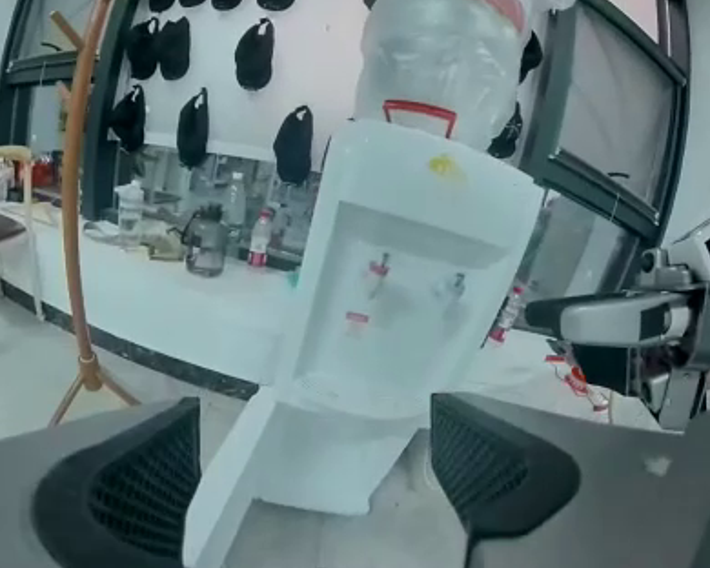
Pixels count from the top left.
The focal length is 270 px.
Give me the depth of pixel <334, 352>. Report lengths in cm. 42.6
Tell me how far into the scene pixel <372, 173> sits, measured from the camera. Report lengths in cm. 30.6
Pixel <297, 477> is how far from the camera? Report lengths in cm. 57.2
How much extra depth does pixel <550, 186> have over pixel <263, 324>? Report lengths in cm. 19.9
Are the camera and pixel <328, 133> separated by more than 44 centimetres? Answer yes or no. Yes
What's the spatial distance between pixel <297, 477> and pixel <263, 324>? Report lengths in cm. 41.8
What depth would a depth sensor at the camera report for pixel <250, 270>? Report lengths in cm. 93.5
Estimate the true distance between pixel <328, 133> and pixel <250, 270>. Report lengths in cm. 56.5
